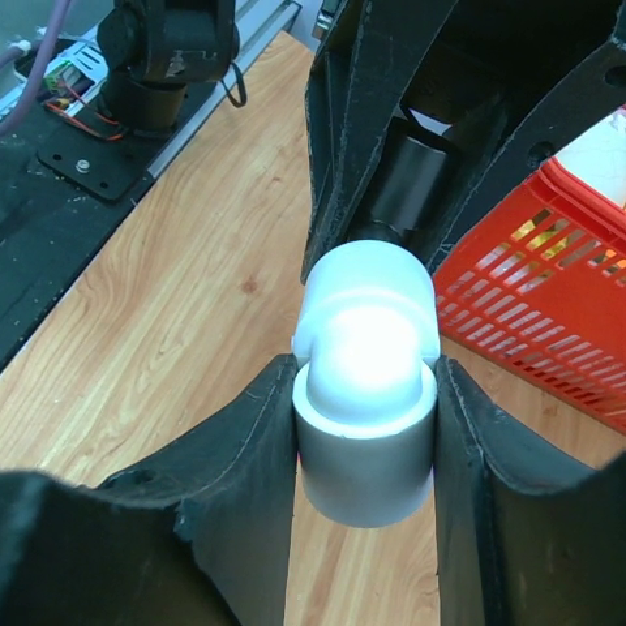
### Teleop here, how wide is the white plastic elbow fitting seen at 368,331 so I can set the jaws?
1.3 in wide.

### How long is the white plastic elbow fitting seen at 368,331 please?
Roughly 2.9 in.

